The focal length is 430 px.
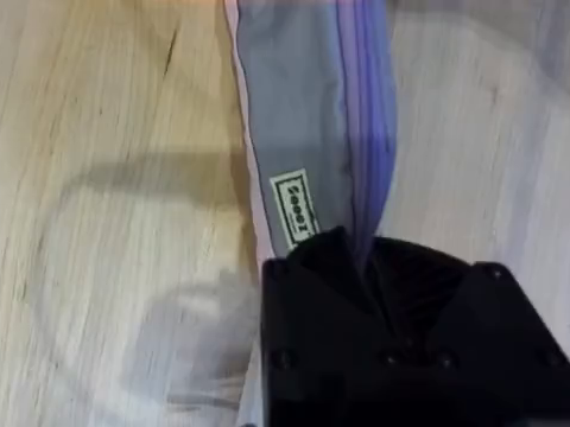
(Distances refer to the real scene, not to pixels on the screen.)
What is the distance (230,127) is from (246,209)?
5.3cm

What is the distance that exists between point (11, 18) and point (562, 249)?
38.4 centimetres

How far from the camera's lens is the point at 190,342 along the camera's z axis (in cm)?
26.8

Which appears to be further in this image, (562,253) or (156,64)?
(562,253)

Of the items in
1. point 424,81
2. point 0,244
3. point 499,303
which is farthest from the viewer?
point 424,81

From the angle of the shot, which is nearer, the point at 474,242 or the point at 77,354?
the point at 77,354

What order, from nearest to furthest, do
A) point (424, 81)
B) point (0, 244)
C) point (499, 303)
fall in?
point (499, 303)
point (0, 244)
point (424, 81)

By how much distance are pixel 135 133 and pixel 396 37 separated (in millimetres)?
180

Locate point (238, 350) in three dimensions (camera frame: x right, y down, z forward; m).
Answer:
(-0.030, 0.087, 0.272)

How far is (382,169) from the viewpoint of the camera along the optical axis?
19.4cm

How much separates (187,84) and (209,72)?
0.053ft

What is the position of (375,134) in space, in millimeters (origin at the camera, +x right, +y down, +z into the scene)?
(40, -35, 194)

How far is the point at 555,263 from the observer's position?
0.979 feet

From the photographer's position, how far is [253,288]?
27.4 centimetres

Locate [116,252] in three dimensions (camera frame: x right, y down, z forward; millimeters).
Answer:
(-105, 24, 264)

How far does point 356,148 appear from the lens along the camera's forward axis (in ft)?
0.649

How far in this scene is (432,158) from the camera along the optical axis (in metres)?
0.290

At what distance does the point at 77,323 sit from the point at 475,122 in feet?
0.938

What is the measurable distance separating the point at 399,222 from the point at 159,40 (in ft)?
0.632

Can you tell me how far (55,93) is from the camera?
262mm

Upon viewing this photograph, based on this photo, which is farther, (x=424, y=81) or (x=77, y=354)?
(x=424, y=81)

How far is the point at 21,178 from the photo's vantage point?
258 mm

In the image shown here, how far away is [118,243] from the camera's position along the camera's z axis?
10.41 inches
